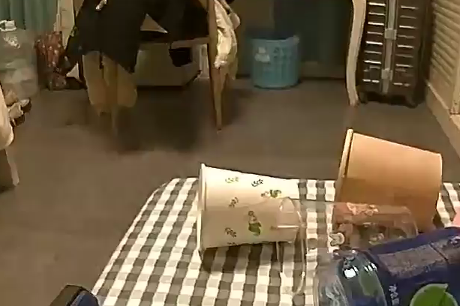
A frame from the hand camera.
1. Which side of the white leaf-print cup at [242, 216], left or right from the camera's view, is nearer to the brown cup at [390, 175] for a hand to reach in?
Right
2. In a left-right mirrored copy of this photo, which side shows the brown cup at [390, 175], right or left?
Left
